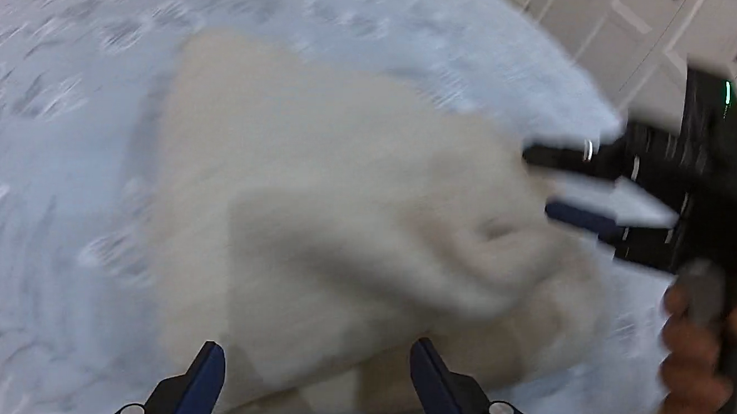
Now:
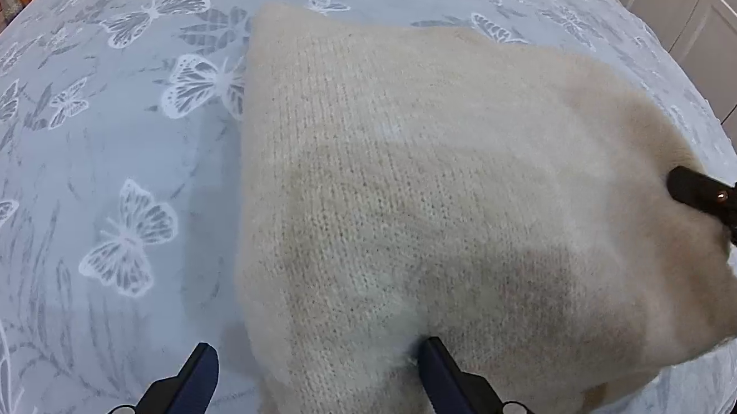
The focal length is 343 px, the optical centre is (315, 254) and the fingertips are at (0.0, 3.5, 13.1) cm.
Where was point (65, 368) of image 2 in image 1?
[63, 354]
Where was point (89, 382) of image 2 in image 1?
[91, 367]
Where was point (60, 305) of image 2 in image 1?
[58, 290]
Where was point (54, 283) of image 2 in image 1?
[51, 268]
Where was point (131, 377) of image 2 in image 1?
[140, 360]
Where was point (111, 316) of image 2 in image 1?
[119, 302]
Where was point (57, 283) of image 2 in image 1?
[56, 268]
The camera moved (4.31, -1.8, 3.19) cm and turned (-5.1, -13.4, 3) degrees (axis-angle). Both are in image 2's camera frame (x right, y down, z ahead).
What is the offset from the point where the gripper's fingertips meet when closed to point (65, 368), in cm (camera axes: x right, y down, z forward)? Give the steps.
In image 1: (63, 354)
Lens distortion: too large to triangulate
Depth ≈ 14.8 cm
Right of the camera ≈ -14.1 cm
Down from the camera ≈ 6.5 cm
Offset = (right, down, depth) - fingertips = (-14.1, 6.5, 14.8) - (0.0, 3.5, 13.1) = (-14.1, 3.0, 1.7) cm
Between the fingers? no
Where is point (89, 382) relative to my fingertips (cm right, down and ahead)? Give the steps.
In image 1: (91, 367)
Lens distortion: too large to triangulate
Depth ≈ 14.6 cm
Right of the camera ≈ -12.2 cm
Down from the camera ≈ 7.0 cm
Offset = (right, down, depth) - fingertips = (-12.2, 7.0, 14.6) - (0.0, 3.5, 13.1) = (-12.2, 3.5, 1.5) cm
Between the fingers? no
